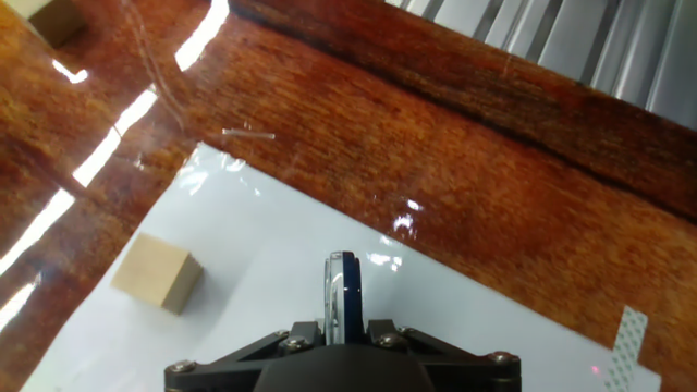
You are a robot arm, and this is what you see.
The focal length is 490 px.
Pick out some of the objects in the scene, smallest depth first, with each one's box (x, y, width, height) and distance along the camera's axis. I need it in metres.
1. wooden cube: [111, 233, 92, 82], 0.253 m
2. patterned tape strip: [604, 306, 44, 86], 0.277 m
3. white paper sheet: [23, 144, 588, 248], 0.291 m

